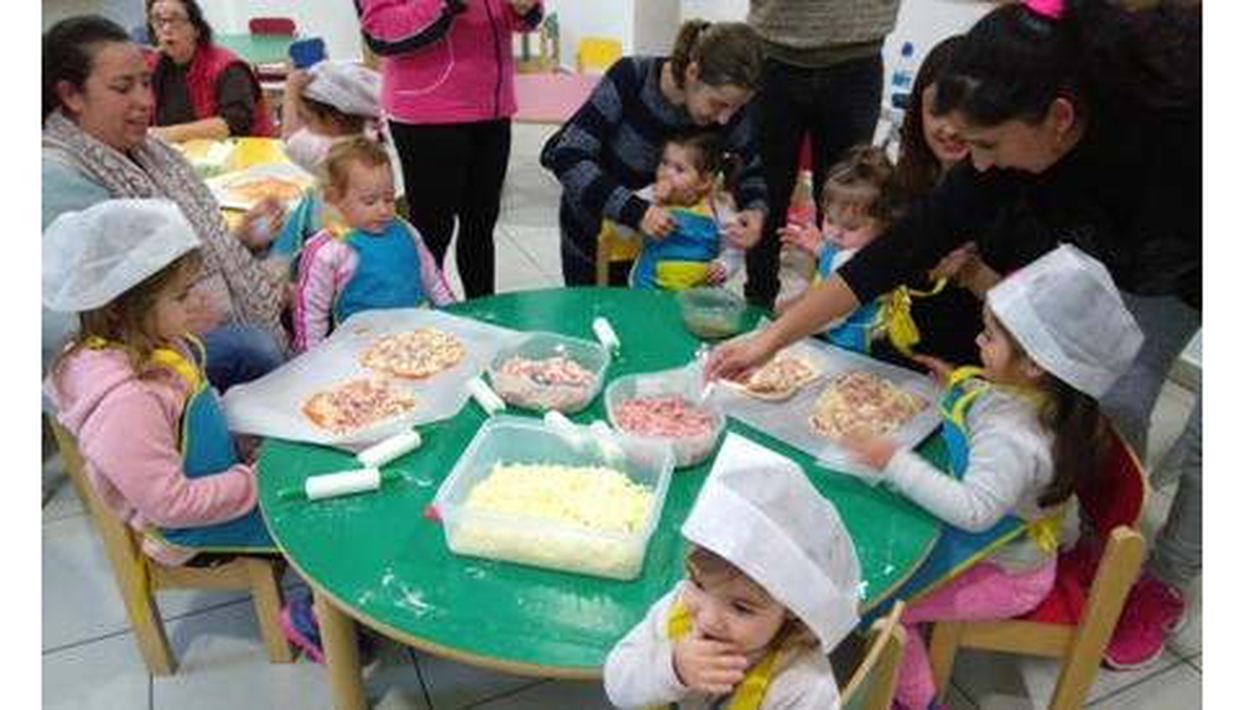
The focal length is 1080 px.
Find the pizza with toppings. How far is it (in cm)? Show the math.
Pixel: (356, 402)
Edge pixels: (304, 413), (410, 395)
Size in pixels = √((410 - 304)² + (413 - 395)²) = 108 px
Actual size ≈ 18.5 cm
Depth = focal length × actual size / size in pixels = 1080 × 18.5 / 108 = 185.0 cm
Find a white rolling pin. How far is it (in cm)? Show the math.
Pixel: (338, 485)
Edge pixels: (278, 496), (400, 475)
Size in pixels = √((400 - 278)² + (496 - 475)²) = 124 px
Actual size ≈ 18.8 cm
Depth = focal length × actual size / size in pixels = 1080 × 18.8 / 124 = 163.7 cm
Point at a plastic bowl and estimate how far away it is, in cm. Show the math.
Pixel: (545, 529)
Edge pixels: (436, 496), (664, 503)
Size in pixels = √((664 - 436)² + (503 - 496)²) = 228 px
Actual size ≈ 32.3 cm
Depth = focal length × actual size / size in pixels = 1080 × 32.3 / 228 = 153.0 cm
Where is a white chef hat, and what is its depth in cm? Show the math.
Pixel: (778, 535)
Edge pixels: (716, 462), (853, 625)
Size in pixels = √((853 - 716)² + (625 - 462)²) = 213 px
Actual size ≈ 24.7 cm
Depth = focal length × actual size / size in pixels = 1080 × 24.7 / 213 = 125.2 cm
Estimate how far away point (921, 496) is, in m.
1.646
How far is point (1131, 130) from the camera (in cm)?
175.8
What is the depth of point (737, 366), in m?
1.938
